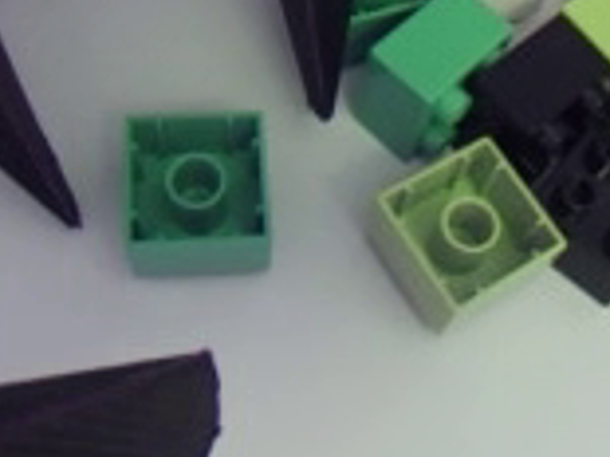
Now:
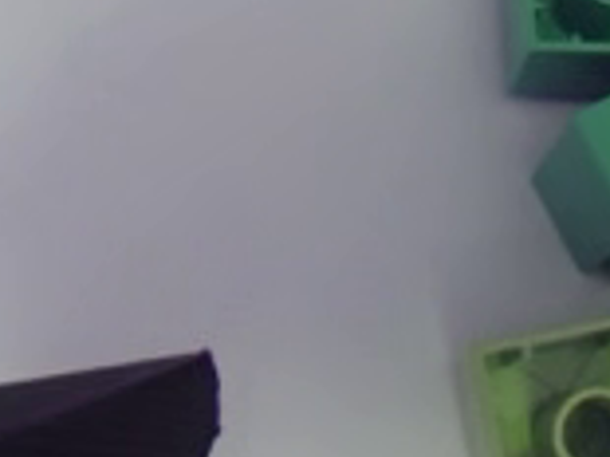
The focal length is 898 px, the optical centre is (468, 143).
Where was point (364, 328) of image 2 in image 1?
[297, 234]
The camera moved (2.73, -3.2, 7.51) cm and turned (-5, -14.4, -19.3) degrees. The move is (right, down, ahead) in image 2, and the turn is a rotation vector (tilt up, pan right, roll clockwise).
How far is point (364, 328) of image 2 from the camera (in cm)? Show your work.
Same point in image 1: (297, 234)
Lens distortion: small
With the camera's turn undone = (297, 234) rotated by (5, 14.4, 19.3) degrees = (514, 133)
Parallax in y = 133 - 328 = -195 px
Pixels from centre = 133 - 143 = -10 px
Depth = (focal length · move down - pixels from centre · move ahead) / parallax = (898 · (-3.2) - (-10) · 7.51) / (-195) = (-2873.6 - (-75.1)) / (-195) = -2798.5 / (-195) = 14.4 cm
